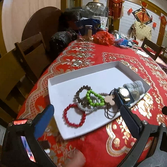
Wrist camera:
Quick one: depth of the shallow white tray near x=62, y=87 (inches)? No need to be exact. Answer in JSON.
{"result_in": 11}
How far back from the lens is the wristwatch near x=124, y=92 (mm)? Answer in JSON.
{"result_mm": 209}
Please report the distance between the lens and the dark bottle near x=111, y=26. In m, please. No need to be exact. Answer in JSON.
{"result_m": 0.76}
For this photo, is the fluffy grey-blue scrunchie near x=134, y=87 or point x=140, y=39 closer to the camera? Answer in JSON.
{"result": "fluffy grey-blue scrunchie near x=134, y=87"}
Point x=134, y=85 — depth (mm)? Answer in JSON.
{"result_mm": 231}
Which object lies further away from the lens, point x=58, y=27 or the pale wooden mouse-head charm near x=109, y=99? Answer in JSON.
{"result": "point x=58, y=27"}
